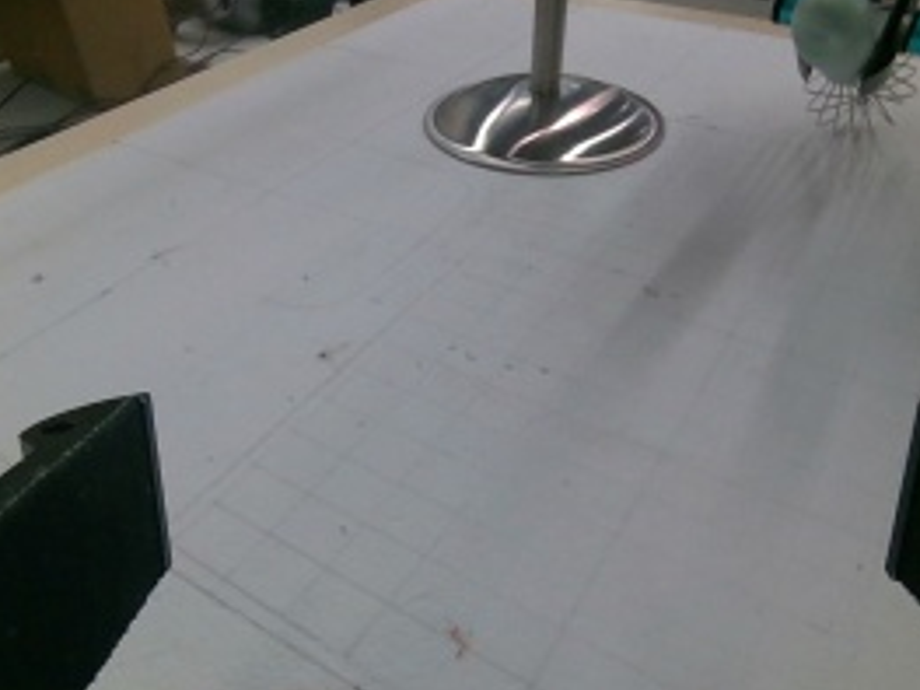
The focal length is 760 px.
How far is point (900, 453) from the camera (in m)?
0.27
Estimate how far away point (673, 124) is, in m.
0.48
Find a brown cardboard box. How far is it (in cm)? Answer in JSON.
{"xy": [78, 15], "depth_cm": 191.7}
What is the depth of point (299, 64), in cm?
56.3
